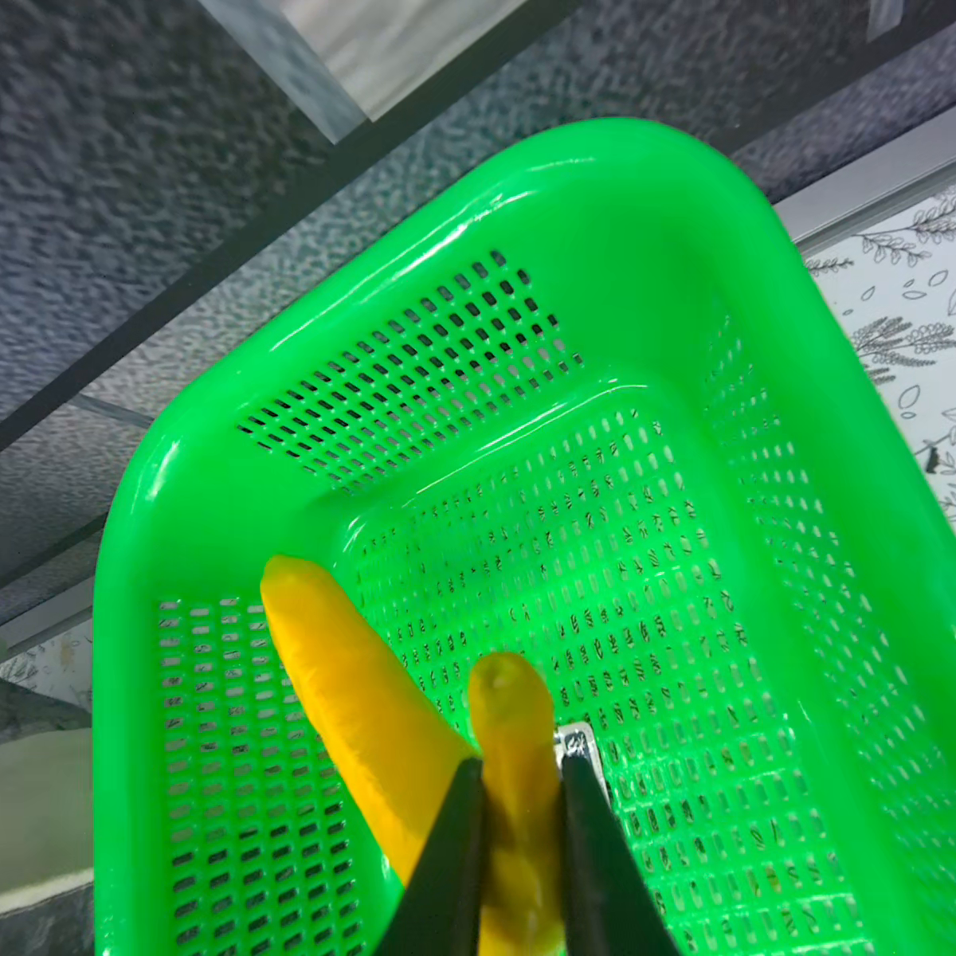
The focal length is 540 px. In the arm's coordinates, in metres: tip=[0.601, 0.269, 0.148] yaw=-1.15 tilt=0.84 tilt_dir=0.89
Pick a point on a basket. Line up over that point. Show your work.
Basket: pixel (558, 423)
Going straight down, the gripper lands at: (663, 709)
Error right in the picture ≈ -0.037 m
Error up in the picture ≈ 0.110 m
Picture right, in the arm's axes = (cos(yaw), sin(yaw)) = (cos(-1.15), sin(-1.15)) = (0.408, -0.913)
Picture up, in the arm's axes = (-sin(yaw), cos(yaw)) = (0.913, 0.408)
Move = error right × picture right + error up × picture up = -0.037 × (0.408, -0.913) + 0.110 × (0.913, 0.408) = (0.085, 0.079) m
Target = tip + move = (0.601, 0.269) + (0.085, 0.079) = (0.686, 0.348) m
Distance to move = √(0.085² + 0.079²) = 0.116 m
Lined up already (within 0.02 m)? 0.116 ≥ 0.02, so no
